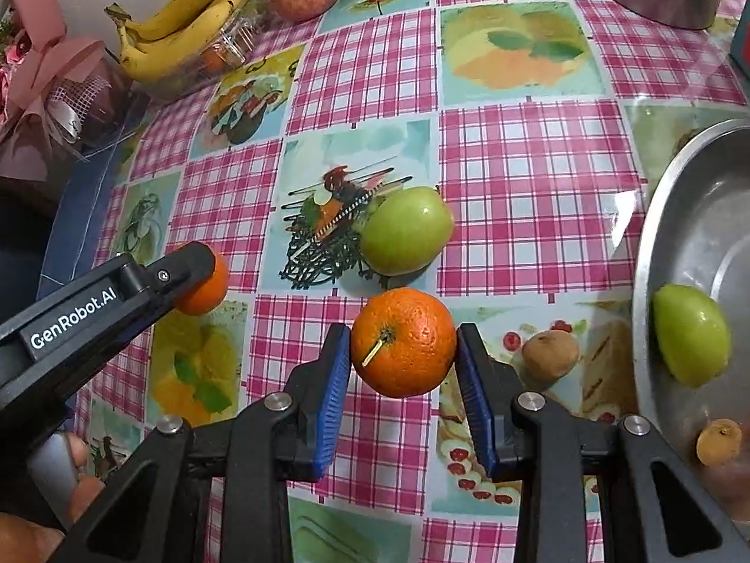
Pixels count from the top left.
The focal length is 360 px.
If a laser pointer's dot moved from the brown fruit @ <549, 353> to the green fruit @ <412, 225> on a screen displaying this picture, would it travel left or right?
left
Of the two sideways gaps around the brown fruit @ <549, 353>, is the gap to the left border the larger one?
yes
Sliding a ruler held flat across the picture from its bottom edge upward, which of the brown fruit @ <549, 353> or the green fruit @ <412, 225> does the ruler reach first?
the brown fruit
